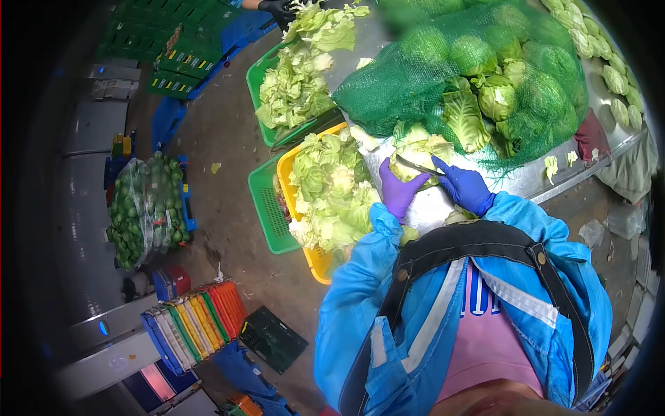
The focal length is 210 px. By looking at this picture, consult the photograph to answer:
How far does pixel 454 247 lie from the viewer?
23.6 cm

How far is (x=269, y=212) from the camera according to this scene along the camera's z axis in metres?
1.30

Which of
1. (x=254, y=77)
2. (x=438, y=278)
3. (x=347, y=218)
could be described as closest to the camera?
(x=438, y=278)

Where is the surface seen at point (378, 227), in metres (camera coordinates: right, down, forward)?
(0.068, 0.010, 0.400)

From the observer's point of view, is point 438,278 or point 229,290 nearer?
point 438,278

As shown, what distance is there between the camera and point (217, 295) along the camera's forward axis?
1609 mm

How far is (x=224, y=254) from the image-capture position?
1813mm

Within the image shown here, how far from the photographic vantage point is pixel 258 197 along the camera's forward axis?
4.091ft

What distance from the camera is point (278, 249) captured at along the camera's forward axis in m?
1.25

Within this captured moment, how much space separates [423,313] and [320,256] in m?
0.74

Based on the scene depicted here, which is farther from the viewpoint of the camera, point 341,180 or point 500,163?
point 341,180

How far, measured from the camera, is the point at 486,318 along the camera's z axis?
0.17 m

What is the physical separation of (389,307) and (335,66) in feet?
2.14

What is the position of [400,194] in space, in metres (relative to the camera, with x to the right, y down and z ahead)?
(0.118, -0.054, 0.417)

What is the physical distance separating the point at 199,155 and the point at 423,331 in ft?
7.46

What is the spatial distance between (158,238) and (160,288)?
0.96m

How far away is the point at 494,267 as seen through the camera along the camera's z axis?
196 millimetres

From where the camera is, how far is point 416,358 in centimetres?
15.0

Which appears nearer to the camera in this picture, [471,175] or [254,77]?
[471,175]

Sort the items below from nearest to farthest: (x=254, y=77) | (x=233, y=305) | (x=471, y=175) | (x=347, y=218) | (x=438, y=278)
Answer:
(x=438, y=278) → (x=471, y=175) → (x=347, y=218) → (x=254, y=77) → (x=233, y=305)

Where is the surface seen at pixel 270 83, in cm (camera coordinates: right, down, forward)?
(-32.8, -63.5, 79.2)

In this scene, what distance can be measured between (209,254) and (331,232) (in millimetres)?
1805

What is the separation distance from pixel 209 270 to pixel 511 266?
2445mm
